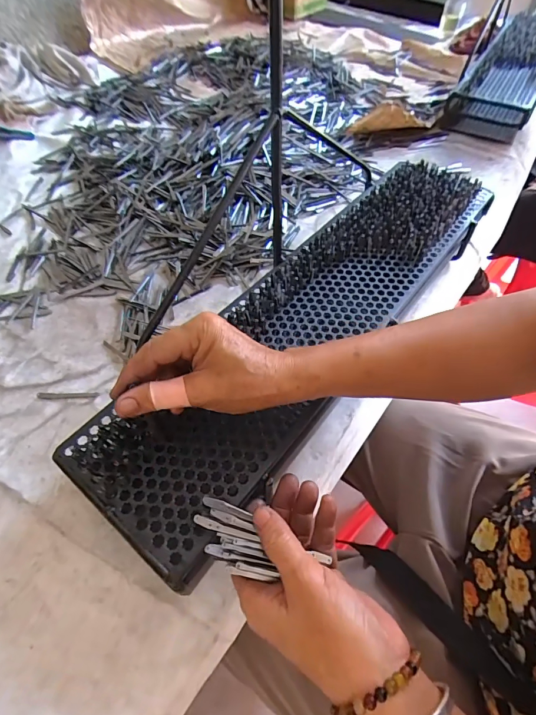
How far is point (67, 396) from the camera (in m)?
0.404
